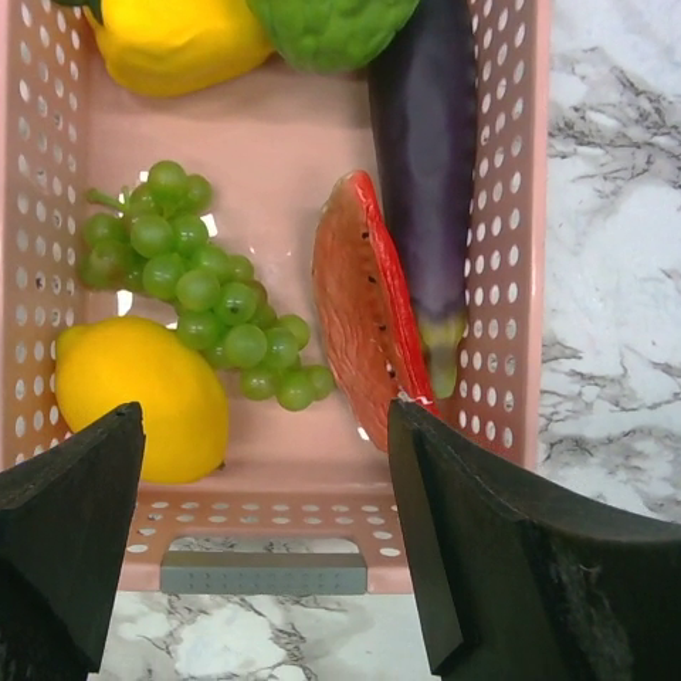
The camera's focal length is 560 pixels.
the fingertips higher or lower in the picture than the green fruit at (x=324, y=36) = Lower
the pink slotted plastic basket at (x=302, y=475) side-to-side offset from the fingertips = 1.3 cm to the right
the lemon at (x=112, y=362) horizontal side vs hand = Left
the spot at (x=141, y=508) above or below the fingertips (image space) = Below
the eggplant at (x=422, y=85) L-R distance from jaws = 6.6 cm to the right
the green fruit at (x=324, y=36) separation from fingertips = 15.3 cm
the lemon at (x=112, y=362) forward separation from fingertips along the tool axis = 6.1 cm
